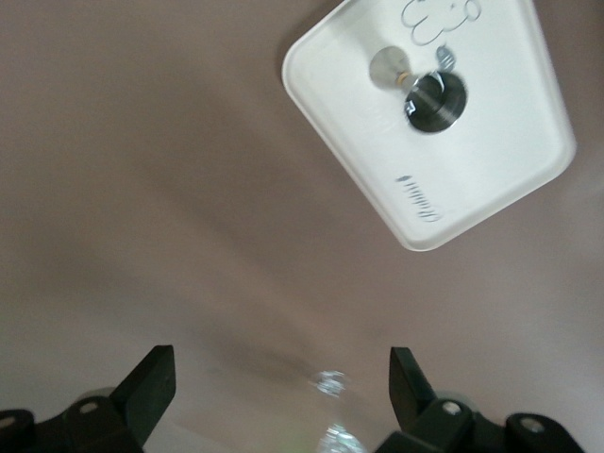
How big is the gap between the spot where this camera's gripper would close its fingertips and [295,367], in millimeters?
499

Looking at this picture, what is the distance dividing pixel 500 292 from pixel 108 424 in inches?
23.47

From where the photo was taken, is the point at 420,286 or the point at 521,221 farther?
the point at 420,286

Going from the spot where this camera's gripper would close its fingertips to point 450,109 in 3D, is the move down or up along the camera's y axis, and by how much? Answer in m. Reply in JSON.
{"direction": "up", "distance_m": 0.153}

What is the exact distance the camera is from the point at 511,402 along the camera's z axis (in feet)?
2.57

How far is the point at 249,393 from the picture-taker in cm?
66.2

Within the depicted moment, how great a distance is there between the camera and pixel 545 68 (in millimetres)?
372

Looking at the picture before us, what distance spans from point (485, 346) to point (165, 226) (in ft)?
1.89

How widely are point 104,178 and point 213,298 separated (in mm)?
215

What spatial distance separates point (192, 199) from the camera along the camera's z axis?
42.3cm

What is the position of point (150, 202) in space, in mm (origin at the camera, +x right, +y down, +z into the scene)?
(-178, -32, 420)

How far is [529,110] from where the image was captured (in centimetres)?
39.8

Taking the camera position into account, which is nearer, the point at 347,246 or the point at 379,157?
the point at 379,157

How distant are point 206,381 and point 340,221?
38.6 cm

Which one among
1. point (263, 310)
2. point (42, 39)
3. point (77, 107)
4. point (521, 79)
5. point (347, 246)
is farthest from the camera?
point (263, 310)

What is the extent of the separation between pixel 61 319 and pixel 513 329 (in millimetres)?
718

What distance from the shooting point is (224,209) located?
1.429 feet

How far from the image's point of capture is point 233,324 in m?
0.55

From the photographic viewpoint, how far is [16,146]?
368mm

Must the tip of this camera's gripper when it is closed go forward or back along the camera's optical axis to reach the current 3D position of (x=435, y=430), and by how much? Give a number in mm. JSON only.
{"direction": "back", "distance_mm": 70}

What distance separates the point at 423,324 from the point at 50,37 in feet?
1.95

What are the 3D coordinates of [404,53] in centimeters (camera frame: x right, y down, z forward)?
(9.6, -17.2, 35.2)

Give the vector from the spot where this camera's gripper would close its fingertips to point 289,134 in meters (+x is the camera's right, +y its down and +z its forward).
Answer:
(-0.006, -0.164, 0.225)

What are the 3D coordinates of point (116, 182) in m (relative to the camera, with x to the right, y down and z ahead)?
(-0.208, -0.053, 0.402)

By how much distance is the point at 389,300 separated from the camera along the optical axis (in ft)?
1.82

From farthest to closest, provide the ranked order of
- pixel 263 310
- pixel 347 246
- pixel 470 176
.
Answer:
1. pixel 263 310
2. pixel 347 246
3. pixel 470 176

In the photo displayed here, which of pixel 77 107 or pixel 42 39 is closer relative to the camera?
pixel 42 39
